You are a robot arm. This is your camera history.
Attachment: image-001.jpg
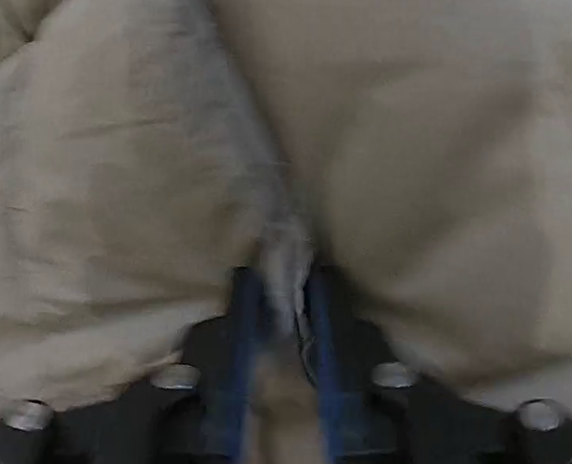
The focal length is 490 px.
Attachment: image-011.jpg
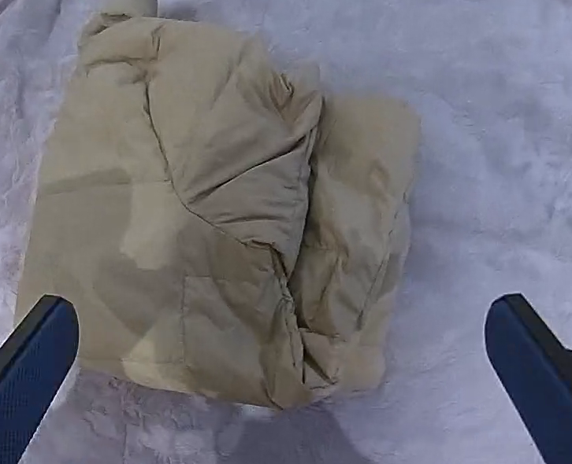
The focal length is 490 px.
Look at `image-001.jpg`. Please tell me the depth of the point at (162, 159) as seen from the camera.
Estimated at 11.5 centimeters.

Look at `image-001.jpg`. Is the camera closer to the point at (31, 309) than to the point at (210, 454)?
No.

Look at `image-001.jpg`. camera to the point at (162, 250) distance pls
Maybe 12.3 centimeters.

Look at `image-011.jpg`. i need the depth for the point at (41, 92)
Maybe 53.1 centimeters.

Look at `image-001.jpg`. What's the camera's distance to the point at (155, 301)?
The point at (155, 301) sits about 12.8 centimeters away.

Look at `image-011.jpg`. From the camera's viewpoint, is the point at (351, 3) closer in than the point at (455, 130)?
No.

